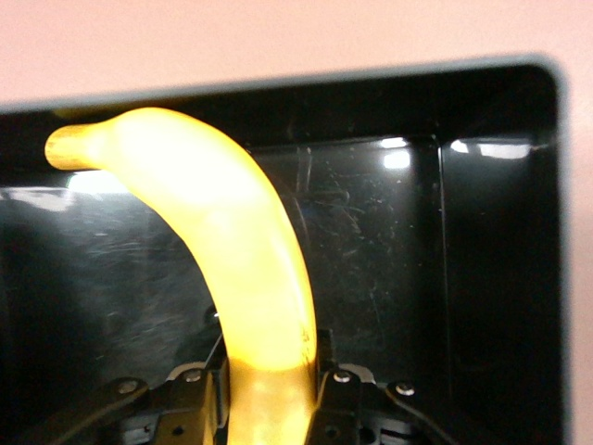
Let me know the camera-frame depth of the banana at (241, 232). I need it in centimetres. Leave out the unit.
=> 11.9
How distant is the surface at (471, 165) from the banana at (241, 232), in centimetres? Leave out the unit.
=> 14.0
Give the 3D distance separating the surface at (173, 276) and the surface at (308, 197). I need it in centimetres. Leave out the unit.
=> 10.1
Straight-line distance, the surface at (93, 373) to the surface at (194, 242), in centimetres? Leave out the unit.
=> 18.4
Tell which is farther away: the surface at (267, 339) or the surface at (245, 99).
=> surface at (245, 99)
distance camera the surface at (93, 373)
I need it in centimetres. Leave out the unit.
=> 24.1
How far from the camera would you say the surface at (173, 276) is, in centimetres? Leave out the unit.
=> 23.3
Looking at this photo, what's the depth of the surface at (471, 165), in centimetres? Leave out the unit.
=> 19.5
